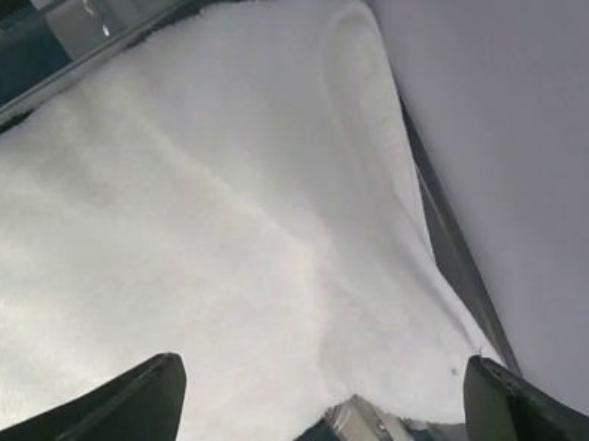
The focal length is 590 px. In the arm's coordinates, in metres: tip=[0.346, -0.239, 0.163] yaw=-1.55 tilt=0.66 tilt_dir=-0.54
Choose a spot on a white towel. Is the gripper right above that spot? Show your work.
White towel: at (210, 204)
Spot straight below the gripper: (227, 267)
Offset right in the image ≈ -0.006 m
Offset up in the image ≈ 0.026 m
Image right, in the arm's axes = (cos(yaw), sin(yaw)) = (cos(-1.55), sin(-1.55)) = (0.021, -1.000)
Image up, in the arm's axes = (-sin(yaw), cos(yaw)) = (1.000, 0.021)
Move = offset right × image right + offset up × image up = -0.006 × (0.021, -1.000) + 0.026 × (1.000, 0.021) = (0.026, 0.007) m
Target = tip + move = (0.346, -0.239) + (0.026, 0.007) = (0.372, -0.232) m
Length of the move = √(0.026² + 0.007²) = 0.027 m
Lined up (within 0.02 m)? 0.027 ≥ 0.02, so no
